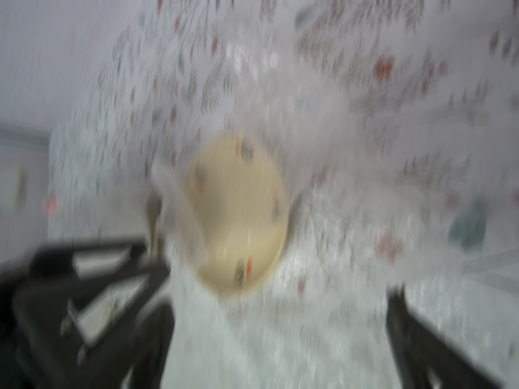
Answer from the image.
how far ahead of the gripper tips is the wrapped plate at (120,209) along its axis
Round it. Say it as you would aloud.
nineteen centimetres
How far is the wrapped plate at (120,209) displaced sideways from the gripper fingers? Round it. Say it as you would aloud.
left by twenty-two centimetres
